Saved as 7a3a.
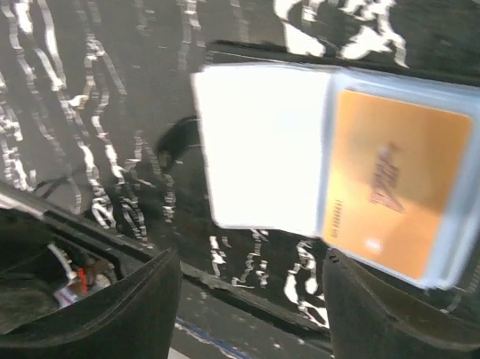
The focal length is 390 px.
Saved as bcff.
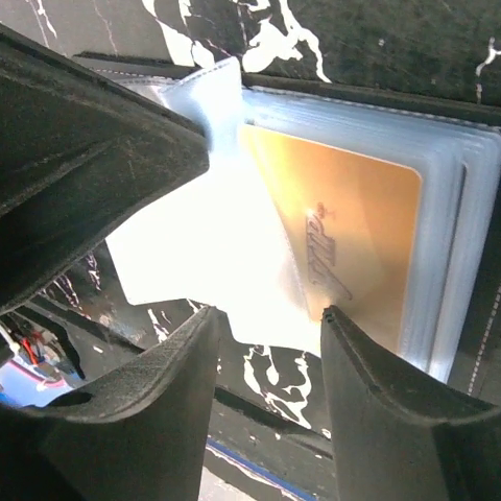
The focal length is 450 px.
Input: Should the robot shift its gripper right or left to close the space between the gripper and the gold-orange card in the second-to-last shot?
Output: right
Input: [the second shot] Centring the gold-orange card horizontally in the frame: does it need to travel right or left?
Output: left
